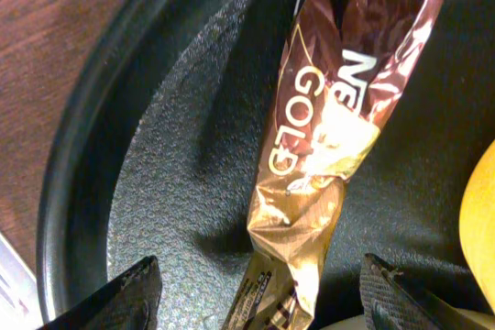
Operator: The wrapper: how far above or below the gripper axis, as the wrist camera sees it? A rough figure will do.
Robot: 7 centimetres up
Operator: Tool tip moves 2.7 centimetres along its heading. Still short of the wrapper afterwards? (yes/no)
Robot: no
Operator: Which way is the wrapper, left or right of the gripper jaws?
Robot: right
